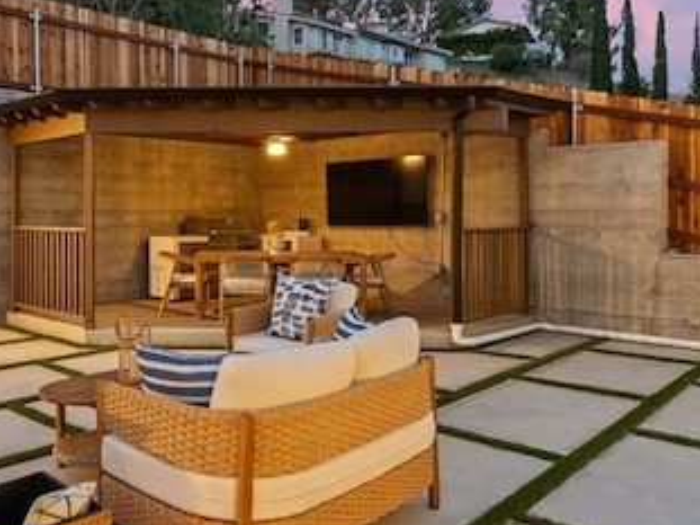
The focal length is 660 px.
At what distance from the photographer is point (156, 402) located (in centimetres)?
234

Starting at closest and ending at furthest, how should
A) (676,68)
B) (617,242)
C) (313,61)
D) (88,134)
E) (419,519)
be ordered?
(419,519), (88,134), (617,242), (313,61), (676,68)

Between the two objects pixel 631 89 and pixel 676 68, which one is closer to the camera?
pixel 631 89

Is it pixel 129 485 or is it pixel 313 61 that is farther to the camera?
pixel 313 61

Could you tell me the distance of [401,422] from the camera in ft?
9.64

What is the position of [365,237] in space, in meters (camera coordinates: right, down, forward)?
(0.16, -0.38, 10.14)

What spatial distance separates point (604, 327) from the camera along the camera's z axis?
8.33m

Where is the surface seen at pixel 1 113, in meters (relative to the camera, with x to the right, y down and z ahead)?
(-3.99, -1.71, 6.93)

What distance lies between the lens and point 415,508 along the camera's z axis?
326 cm

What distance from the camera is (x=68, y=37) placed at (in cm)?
798

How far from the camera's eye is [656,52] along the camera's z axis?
28.4 metres

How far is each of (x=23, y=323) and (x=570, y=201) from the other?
6.63 meters

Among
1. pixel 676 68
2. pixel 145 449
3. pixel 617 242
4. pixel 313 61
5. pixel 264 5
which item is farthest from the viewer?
pixel 676 68

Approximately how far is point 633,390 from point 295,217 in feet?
19.9

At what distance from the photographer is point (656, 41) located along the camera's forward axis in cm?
2863

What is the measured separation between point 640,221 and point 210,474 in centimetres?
700

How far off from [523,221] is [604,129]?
144 cm

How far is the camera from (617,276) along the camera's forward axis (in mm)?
8275

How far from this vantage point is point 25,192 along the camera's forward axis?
7.81 metres

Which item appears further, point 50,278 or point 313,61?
point 313,61

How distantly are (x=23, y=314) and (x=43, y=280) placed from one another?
0.53 metres

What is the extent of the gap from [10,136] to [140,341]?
535 cm

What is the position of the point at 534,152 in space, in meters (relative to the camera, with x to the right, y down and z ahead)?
(2.16, -1.37, 8.77)
